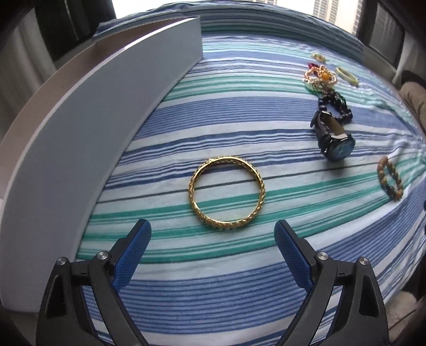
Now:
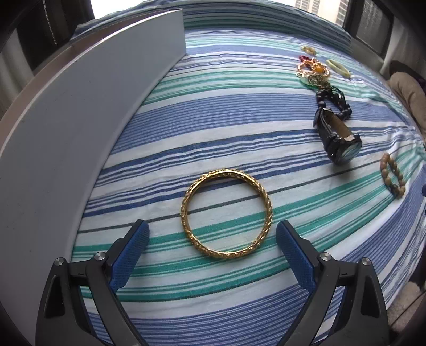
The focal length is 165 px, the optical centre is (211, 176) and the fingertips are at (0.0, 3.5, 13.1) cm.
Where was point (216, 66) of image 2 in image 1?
[229, 71]
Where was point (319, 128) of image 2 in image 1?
[316, 128]
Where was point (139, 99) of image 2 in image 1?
[159, 97]
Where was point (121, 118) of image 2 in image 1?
[142, 112]
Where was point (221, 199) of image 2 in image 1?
[223, 179]
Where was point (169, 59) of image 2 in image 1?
[187, 63]
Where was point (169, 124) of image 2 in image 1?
[185, 118]
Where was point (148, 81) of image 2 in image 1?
[167, 81]
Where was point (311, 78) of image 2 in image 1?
[316, 84]
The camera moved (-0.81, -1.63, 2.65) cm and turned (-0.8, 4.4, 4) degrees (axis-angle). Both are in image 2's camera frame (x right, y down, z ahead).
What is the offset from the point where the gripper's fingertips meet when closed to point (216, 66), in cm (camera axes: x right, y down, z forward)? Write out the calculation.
Match in image 1: (229, 71)
Lens distortion: too large to triangulate
Depth ≈ 21.6 cm
Right of the camera ≈ 0.7 cm
Down from the camera ≈ -17.2 cm
From the fingertips = (right, down, depth) - fingertips = (0.7, -17.2, 21.6) - (0.0, 3.5, 13.1) = (0.7, -20.7, 8.5) cm
Is that point where the fingertips would close? no
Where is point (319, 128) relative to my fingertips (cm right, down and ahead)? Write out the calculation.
Match in image 1: (316, 128)
Lens distortion: too large to triangulate
Depth ≈ 14.2 cm
Right of the camera ≈ 11.5 cm
Down from the camera ≈ -5.1 cm
From the fingertips = (right, down, depth) - fingertips = (11.5, -5.1, 14.2) - (0.0, 3.5, 13.1) = (11.5, -8.6, 1.1) cm
Is that point where the fingertips would close? no
